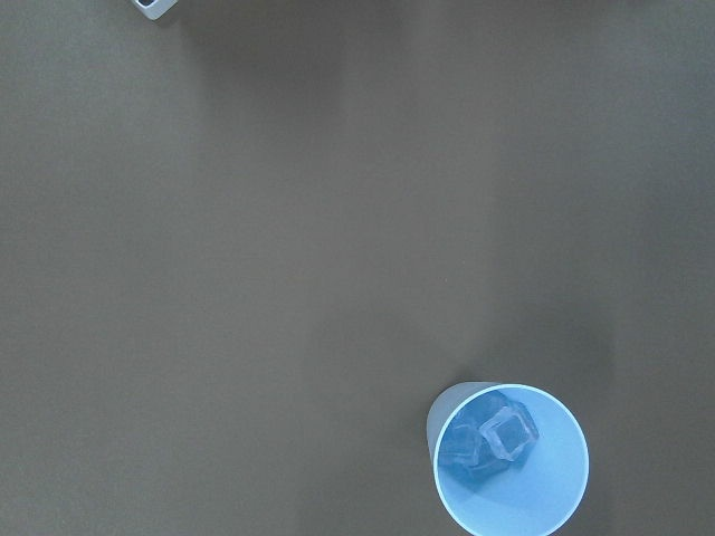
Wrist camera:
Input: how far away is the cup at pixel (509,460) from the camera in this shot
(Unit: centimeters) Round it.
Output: 30 cm.
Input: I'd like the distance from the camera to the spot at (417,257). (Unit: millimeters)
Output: 343 mm.
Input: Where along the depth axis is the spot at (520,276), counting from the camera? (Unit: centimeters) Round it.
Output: 34 cm.
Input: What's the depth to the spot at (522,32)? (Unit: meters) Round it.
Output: 0.36 m.
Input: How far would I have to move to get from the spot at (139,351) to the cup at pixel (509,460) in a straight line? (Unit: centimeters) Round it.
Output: 24 cm.
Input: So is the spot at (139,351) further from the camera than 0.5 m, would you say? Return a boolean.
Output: False
